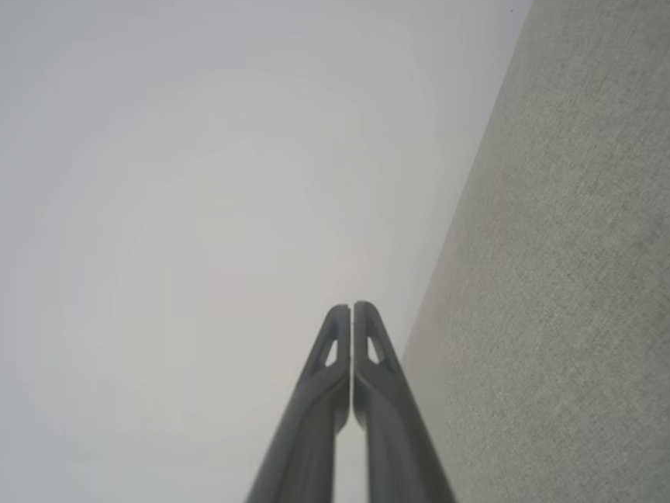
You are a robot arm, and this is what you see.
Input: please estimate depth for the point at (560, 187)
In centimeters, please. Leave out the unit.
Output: 21.3
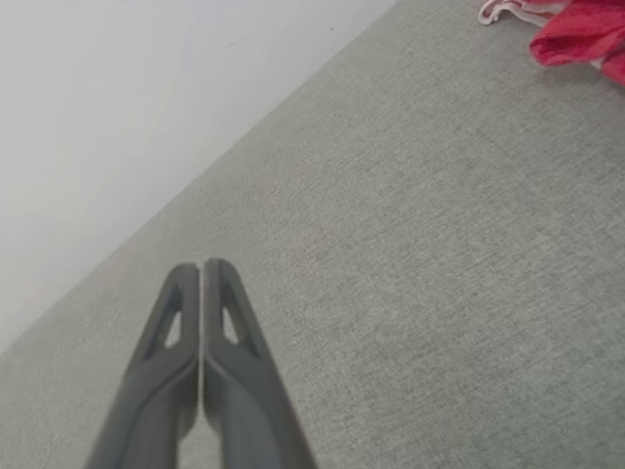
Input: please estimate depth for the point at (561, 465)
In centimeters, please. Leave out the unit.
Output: 16.8
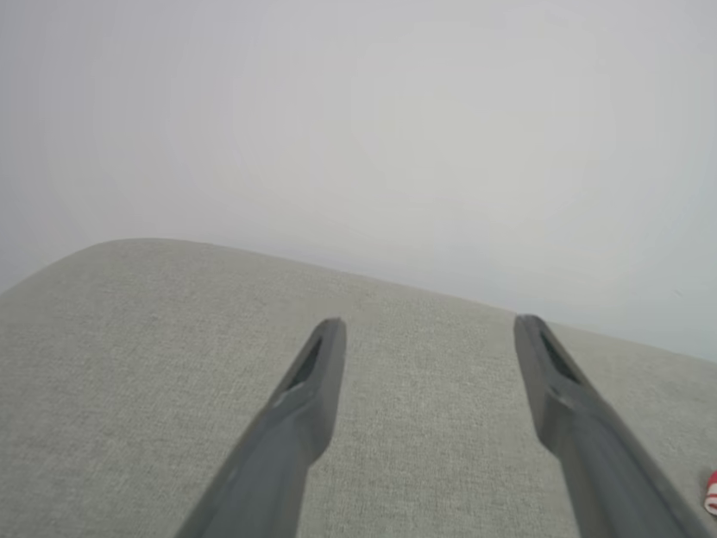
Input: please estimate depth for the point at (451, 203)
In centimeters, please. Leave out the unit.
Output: 51.4
